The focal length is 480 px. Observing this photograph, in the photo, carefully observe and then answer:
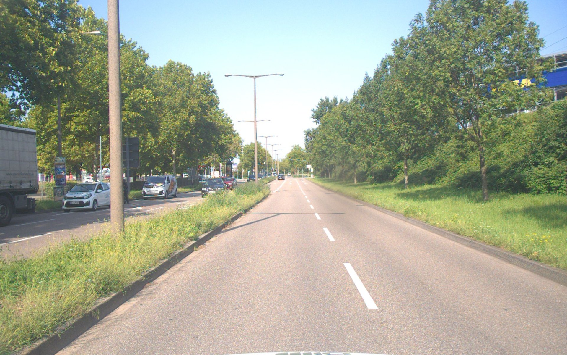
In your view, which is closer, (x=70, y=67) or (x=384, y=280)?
(x=384, y=280)

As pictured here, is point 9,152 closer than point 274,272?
No

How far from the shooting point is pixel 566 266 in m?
7.32

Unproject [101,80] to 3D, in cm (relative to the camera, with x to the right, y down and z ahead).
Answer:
(-1316, -635, 3366)

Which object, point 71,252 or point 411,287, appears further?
point 71,252

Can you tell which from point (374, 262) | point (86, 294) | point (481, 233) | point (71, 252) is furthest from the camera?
point (481, 233)

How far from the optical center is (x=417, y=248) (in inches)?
412

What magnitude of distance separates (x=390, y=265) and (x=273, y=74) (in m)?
35.8

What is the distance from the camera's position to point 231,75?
1674 inches

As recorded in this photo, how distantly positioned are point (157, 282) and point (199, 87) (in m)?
53.0

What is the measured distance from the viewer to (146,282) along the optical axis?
6566 millimetres

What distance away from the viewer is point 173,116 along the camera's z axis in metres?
55.9

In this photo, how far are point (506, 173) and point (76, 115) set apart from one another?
91.3 ft

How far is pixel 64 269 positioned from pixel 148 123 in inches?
1203

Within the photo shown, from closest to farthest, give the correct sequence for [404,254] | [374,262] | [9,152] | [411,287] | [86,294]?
[86,294]
[411,287]
[374,262]
[404,254]
[9,152]

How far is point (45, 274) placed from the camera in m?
5.75

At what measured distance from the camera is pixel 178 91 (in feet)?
186

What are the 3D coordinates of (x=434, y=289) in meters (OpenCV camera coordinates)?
(2.05, 1.52, 6.67)

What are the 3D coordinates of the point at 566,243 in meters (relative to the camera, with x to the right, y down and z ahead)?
(5.06, 1.20, 8.67)

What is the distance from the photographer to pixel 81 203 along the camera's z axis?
2457 centimetres

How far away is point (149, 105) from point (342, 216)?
20.9 meters

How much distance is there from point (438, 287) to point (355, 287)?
46.8 inches

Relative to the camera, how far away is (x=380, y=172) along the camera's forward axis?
58.2 m
